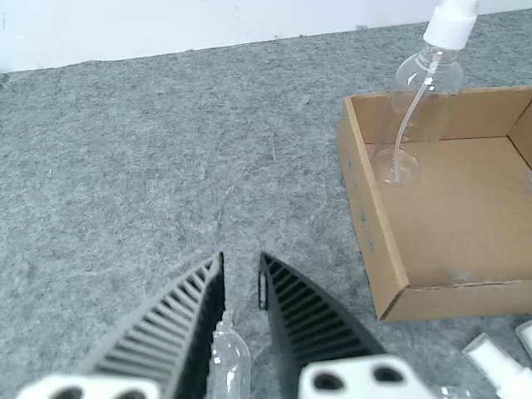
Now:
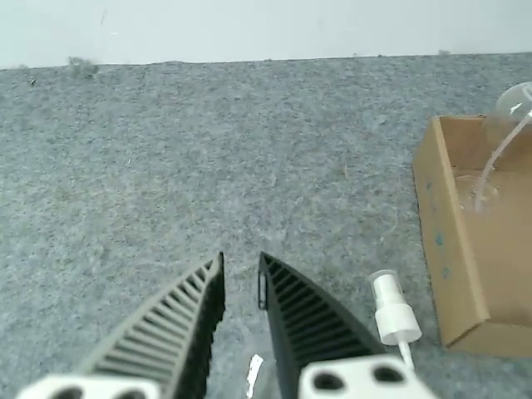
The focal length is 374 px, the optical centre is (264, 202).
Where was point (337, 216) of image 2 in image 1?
[269, 201]
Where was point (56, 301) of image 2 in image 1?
out of view
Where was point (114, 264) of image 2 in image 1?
[42, 281]
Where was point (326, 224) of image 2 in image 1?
[258, 210]
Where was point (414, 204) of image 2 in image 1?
[341, 179]
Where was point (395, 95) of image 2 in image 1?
[317, 74]
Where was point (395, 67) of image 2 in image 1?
[316, 46]
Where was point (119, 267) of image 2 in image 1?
[47, 283]
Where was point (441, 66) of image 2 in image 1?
[360, 41]
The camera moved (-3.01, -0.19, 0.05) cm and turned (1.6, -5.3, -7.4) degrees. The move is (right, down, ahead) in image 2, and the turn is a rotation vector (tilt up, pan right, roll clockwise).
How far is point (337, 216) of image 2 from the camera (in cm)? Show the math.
In image 1: (269, 201)
Lens distortion: small
Corrected for the turn = (269, 201) rotated by (-1.6, 5.3, 7.4) degrees = (303, 214)
Shift in x = 303 - 337 = -34 px
Pixels from centre = 303 - 264 = 39 px
Depth = (focal length * move right - pixels from centre * move ahead) / shift = (374 * (-3.01) - 39 * 0.05) / (-34) = (-1125.74 - 1.95) / (-34) = -1127.69 / (-34) = 33.2 cm
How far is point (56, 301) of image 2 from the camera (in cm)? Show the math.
In image 1: out of view, so can't triangulate
Depth ≈ 29.2 cm
